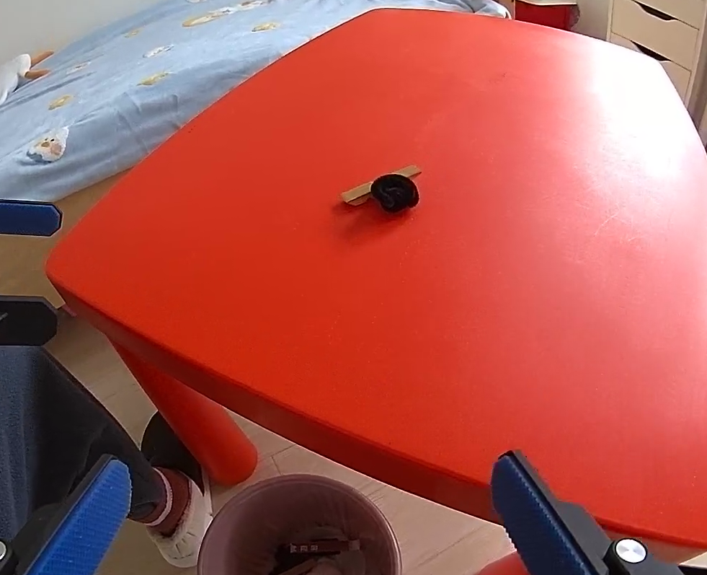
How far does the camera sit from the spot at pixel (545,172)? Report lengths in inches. 12.6in
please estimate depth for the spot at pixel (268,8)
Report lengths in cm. 110.1cm
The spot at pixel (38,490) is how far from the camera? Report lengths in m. 0.264m
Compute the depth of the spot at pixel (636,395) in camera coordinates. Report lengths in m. 0.191m
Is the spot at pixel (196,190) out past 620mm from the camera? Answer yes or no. No
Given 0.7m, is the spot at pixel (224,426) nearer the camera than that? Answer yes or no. Yes
